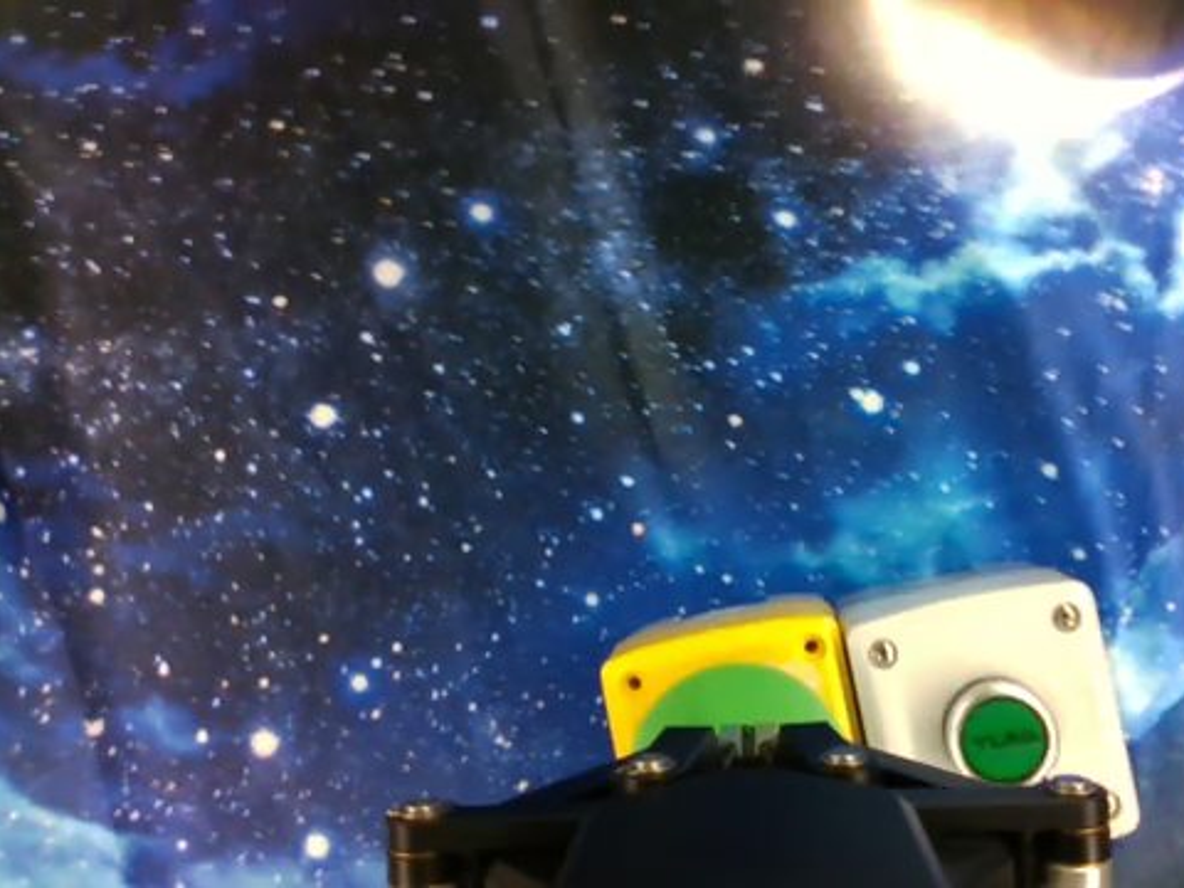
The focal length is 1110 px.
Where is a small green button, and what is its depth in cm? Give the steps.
Location: (1005, 738)
Endpoints: (960, 741), (1049, 741)
Span in pixels = 1049 - 960 = 89 px
True span ≈ 2.3 cm
Distance from the camera = focal length × true span / span in pixels = 1110 × 2.3 / 89 = 28.7 cm
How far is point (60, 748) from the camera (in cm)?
38.3
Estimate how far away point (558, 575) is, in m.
0.383
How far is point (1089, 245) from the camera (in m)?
0.382
